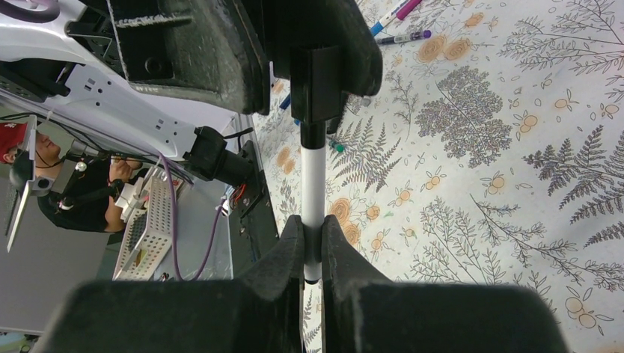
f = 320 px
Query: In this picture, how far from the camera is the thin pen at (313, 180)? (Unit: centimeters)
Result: approx. 11.9cm
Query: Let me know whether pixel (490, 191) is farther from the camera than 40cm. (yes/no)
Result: no
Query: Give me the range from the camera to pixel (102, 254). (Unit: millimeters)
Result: approx. 2306mm
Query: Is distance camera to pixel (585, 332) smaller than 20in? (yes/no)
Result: yes
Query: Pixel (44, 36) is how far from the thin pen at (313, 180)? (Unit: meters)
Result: approx. 0.303m
